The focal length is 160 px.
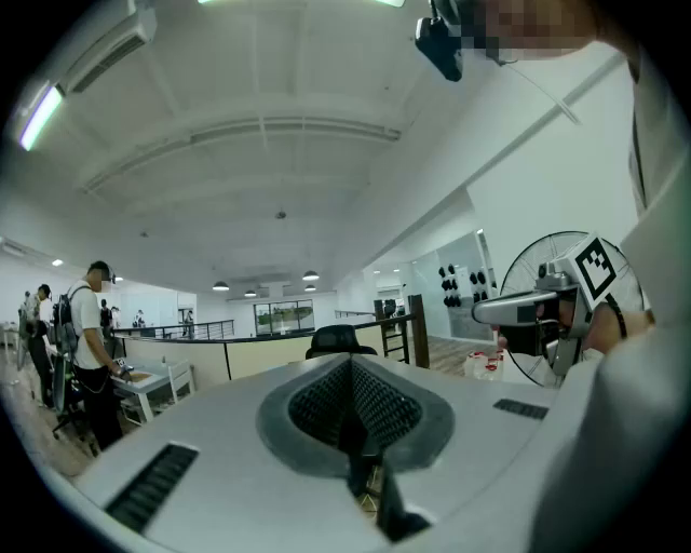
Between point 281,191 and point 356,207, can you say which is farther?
point 356,207

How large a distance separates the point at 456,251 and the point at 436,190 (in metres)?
2.528

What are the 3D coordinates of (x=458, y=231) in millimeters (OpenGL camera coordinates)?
(2539, 955, -3234)

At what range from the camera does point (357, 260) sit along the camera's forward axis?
4050 millimetres

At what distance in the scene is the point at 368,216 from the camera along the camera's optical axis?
123.14 inches

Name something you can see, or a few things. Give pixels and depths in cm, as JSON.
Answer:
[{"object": "chair", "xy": [337, 340], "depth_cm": 101.6}]

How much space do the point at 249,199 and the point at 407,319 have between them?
3.618 m

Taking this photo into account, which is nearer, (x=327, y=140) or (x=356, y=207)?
(x=327, y=140)

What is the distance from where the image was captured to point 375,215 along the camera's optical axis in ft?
9.391

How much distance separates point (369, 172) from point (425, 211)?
1717mm

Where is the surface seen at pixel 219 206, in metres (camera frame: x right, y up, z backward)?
(-2.727, 1.430, -2.816)

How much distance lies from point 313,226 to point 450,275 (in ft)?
12.579

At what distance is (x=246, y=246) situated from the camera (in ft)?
15.444

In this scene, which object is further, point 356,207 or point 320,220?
point 320,220

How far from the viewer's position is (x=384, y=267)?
207.21 inches

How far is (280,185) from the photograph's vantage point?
268.4 cm

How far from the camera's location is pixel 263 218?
3.626 meters

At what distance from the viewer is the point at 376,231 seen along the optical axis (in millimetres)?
2908
